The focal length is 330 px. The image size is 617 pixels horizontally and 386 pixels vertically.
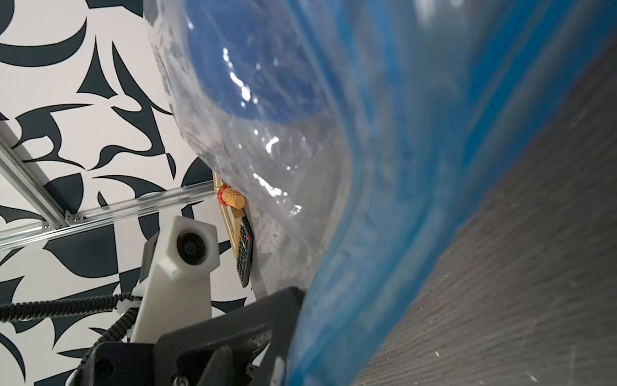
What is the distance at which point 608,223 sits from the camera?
9.1 centimetres

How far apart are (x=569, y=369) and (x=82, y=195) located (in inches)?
34.08

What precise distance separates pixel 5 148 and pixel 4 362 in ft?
1.35

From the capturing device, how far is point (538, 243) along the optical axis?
4.32 inches

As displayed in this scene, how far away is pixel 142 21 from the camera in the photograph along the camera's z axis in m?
0.48

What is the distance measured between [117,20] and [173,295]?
47.1cm

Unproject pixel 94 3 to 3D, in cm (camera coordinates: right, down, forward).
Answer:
(-31.1, -25.6, 43.5)

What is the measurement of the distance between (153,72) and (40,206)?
397 millimetres

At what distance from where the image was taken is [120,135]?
0.64 meters

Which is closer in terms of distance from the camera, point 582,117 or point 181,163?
point 582,117

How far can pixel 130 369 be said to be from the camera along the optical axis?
0.431 feet

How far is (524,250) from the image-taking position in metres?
0.12

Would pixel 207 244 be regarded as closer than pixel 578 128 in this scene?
No

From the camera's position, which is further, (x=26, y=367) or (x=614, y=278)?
(x=26, y=367)

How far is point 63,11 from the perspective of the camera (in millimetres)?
426

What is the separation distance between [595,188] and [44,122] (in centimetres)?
72.0

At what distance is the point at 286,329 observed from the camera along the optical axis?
11.3 cm

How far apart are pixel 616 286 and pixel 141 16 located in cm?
58.0

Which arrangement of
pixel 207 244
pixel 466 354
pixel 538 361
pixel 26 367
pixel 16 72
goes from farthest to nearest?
pixel 26 367 > pixel 16 72 > pixel 207 244 > pixel 466 354 > pixel 538 361

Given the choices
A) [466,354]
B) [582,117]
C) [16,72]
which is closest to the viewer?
[582,117]

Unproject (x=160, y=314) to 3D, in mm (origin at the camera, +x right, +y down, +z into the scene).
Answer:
(-79, 60, 170)

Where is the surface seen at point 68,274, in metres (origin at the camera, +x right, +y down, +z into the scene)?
(-0.563, 0.178, 0.721)

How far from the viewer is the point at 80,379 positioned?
0.13m
